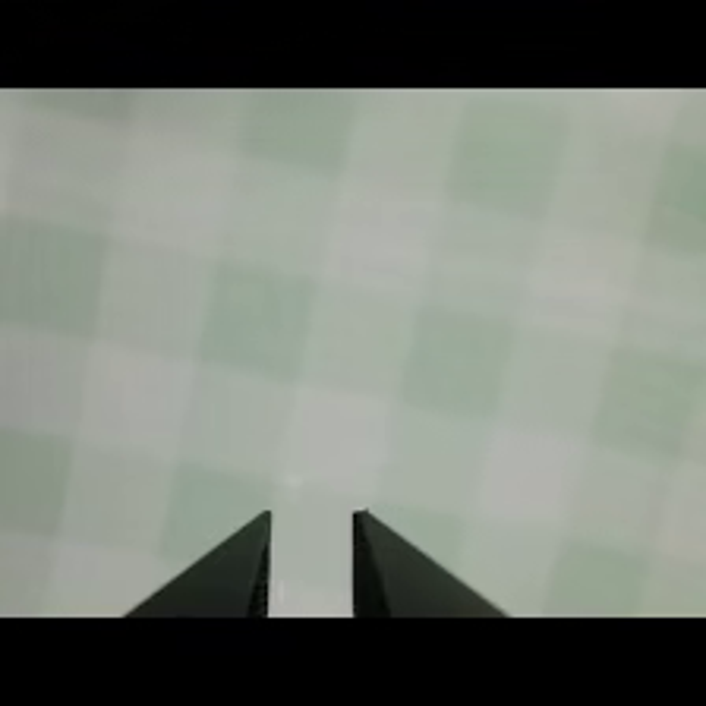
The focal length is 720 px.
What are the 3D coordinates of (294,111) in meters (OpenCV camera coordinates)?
(-0.004, -0.105, 0.268)

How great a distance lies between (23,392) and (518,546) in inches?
7.97

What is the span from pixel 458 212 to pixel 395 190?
0.026 metres

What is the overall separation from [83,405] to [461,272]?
154 millimetres

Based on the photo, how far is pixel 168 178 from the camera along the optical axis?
0.270 meters

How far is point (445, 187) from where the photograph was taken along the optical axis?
0.899 ft

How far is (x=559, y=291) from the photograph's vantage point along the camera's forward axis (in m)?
0.280

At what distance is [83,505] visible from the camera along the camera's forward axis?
0.280 m

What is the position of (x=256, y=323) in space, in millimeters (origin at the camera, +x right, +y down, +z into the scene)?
(-19, -27, 277)

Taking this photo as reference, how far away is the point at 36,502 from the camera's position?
279 millimetres

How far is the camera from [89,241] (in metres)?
0.271

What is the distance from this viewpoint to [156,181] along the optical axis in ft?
0.885

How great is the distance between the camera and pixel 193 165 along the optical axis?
0.270 meters

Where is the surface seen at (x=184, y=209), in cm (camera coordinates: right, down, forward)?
(-4.6, -6.9, 27.1)

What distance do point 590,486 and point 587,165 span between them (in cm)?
12.5

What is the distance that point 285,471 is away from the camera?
283mm

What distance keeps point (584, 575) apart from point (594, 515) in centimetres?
2.5

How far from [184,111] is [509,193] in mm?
125
